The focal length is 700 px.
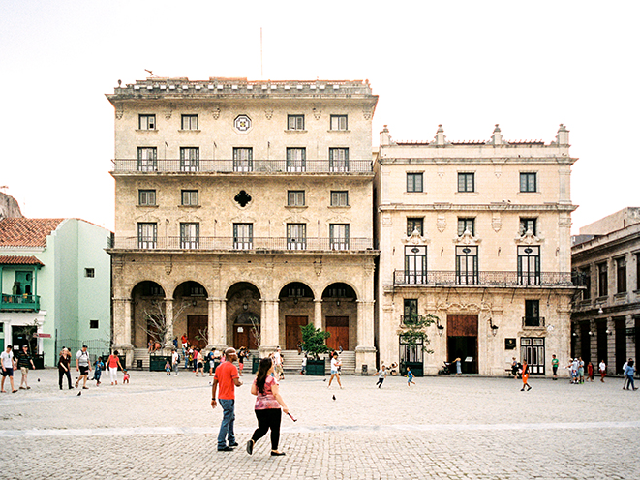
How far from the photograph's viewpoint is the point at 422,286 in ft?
152

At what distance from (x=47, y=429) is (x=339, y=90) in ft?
122

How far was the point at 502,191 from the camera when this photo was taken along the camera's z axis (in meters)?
47.5

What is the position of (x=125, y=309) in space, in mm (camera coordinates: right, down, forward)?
(-13247, 4711, 47037)

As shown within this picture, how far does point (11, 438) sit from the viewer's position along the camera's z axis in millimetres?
14016

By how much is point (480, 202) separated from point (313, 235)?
11632mm

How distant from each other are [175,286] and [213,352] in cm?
923

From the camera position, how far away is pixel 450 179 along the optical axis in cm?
4752

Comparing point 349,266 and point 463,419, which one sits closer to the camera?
point 463,419

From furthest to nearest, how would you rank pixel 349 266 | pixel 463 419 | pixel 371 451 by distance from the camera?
pixel 349 266
pixel 463 419
pixel 371 451

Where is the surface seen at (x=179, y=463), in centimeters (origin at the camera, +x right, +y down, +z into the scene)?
(-241, 382, 1186)

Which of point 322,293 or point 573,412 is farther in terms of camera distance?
point 322,293

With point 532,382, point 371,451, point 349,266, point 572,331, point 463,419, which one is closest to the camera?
point 371,451

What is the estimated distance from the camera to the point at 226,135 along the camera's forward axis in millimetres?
48899

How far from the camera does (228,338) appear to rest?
50.3m

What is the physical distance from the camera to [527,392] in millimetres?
30563

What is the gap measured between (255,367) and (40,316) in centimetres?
1638

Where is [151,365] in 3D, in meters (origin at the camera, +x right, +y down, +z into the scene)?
(-10.77, 8.01, 44.21)

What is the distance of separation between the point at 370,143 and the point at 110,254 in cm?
1947

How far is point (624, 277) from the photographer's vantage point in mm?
47488

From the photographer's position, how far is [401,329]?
46597 mm

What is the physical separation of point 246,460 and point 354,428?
483cm

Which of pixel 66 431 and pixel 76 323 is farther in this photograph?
pixel 76 323
